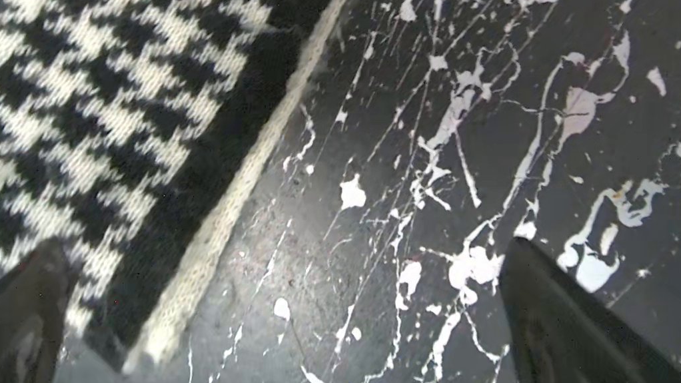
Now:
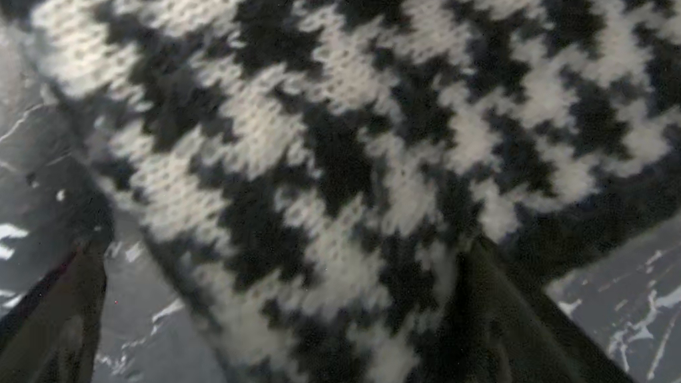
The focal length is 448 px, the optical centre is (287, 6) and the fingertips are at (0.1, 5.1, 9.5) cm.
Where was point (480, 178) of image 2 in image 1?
[142, 139]
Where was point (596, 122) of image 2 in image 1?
[191, 71]
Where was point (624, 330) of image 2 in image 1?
[417, 178]
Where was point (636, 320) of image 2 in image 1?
[423, 166]
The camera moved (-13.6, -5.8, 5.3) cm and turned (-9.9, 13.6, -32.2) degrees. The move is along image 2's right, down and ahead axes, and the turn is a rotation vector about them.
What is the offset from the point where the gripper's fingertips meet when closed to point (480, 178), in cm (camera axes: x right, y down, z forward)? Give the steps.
In image 1: (142, 139)
Lens distortion: small
Without the rotation = (142, 139) rotated by (9.9, -13.6, 32.2) degrees = (-13, -65)
Parallax in x = -13 - 480 = -493 px
Pixels from centre = -13 - 287 = -300 px
Depth = (focal length × move right - pixels from centre × move ahead) / parallax = (448 × (-13.6) - (-300) × 5.3) / (-493) = (-6092.8 - (-1590)) / (-493) = -4502.8 / (-493) = 9.1 cm
Right of the camera ≈ 3.9 cm
Down from the camera ≈ 3.3 cm
Offset = (right, down, depth) - fingertips = (3.9, 3.3, 9.1) - (0.1, 5.1, 9.5) = (3.8, -1.8, -0.4) cm
Is that point where the fingertips would close? no
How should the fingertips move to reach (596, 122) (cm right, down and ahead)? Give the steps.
In image 1: (191, 71)
Lens distortion: small
Without the rotation = (191, 71) rotated by (9.9, -13.6, 32.2) degrees = (77, -98)
Parallax in x = 77 - 596 = -519 px
Pixels from centre = 77 - 287 = -210 px
Depth = (focal length × move right - pixels from centre × move ahead) / parallax = (448 × (-13.6) - (-210) × 5.3) / (-519) = (-6092.8 - (-1113)) / (-519) = -4979.8 / (-519) = 9.6 cm
Right of the camera ≈ 6.7 cm
Down from the camera ≈ 2.3 cm
Offset = (right, down, depth) - fingertips = (6.7, 2.3, 9.6) - (0.1, 5.1, 9.5) = (6.6, -2.8, 0.1) cm
Is that point where the fingertips would close? no
